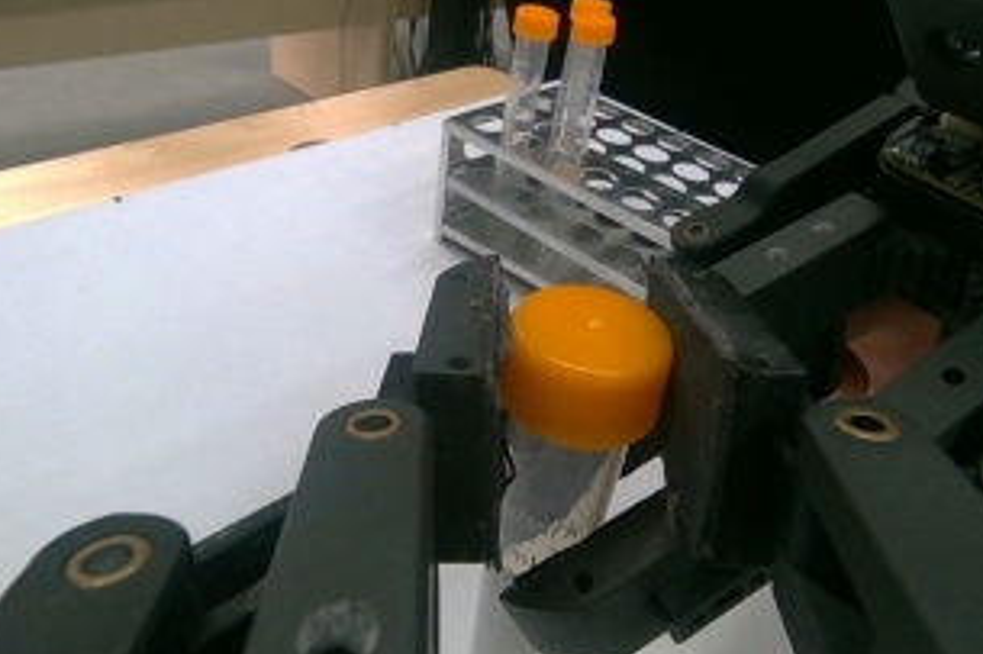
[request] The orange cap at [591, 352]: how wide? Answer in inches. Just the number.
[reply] 0.8
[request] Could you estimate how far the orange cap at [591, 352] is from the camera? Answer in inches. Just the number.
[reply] 3.6
